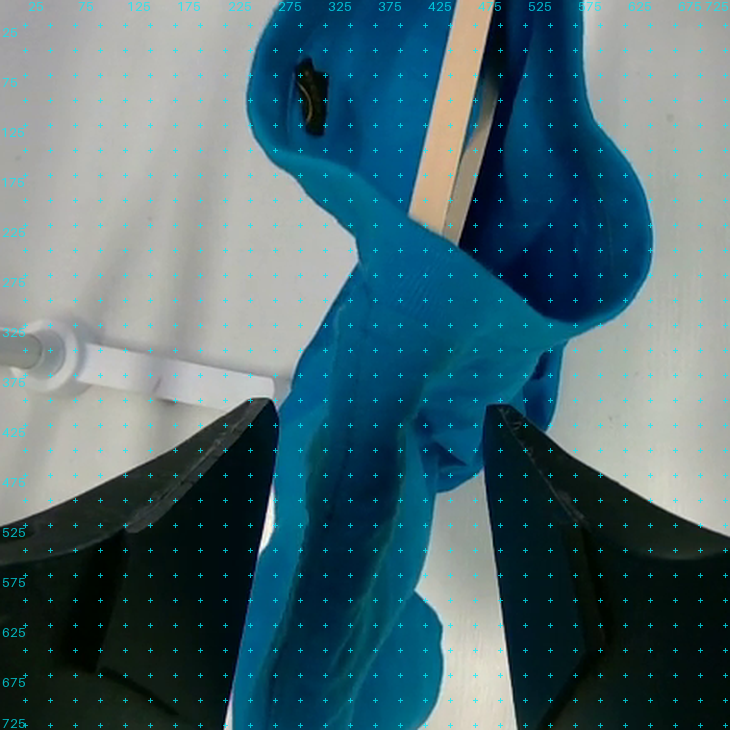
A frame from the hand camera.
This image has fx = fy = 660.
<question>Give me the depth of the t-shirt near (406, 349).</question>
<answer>Depth: 13.7 centimeters.</answer>
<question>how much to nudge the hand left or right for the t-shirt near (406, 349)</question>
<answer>0.7 centimeters to the right, roughly.</answer>
